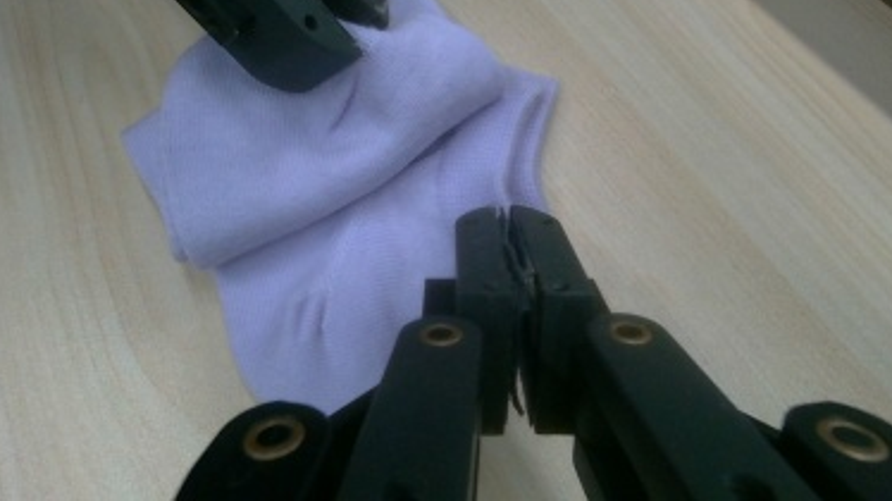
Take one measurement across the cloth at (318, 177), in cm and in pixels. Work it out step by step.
Real span ≈ 8.6 cm
Opposite edges: (217, 285), (461, 27)
Span in pixels = √((461 - 217)² + (285 - 27)²) = 355 px
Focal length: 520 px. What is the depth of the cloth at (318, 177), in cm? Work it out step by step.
Distance = focal length × real span / span in pixels = 520 × 8.6 / 355 = 12.6 cm
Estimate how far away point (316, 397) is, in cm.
9.8
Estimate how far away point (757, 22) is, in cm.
15.1
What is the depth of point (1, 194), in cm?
14.3
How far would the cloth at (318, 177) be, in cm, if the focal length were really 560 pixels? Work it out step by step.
Distance = focal length × real span / span in pixels = 560 × 8.6 / 355 = 13.6 cm
